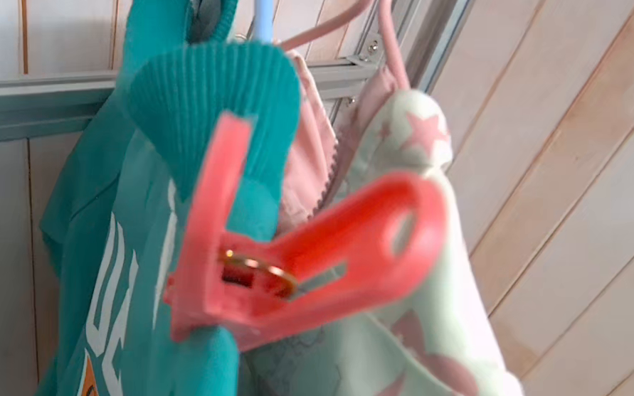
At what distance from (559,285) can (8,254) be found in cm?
57.0

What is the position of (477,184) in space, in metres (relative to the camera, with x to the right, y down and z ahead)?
(0.171, -0.007, 0.625)

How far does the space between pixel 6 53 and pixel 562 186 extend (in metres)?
0.54

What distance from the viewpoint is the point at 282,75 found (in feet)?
0.33

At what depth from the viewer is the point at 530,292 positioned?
0.61 meters

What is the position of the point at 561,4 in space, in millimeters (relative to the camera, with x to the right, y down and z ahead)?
(214, -160, 566)

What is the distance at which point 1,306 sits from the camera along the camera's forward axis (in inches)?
14.95

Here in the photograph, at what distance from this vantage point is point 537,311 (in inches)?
24.06

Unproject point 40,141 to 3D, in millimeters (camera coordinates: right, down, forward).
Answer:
(-218, -44, 351)

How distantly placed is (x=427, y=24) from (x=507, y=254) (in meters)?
0.40

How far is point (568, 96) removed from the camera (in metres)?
0.57

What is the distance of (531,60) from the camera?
583mm

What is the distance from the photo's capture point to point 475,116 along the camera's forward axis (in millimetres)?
616

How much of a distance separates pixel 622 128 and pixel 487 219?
13.8 centimetres

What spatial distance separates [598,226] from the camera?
1.883 feet

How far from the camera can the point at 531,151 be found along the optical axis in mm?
594
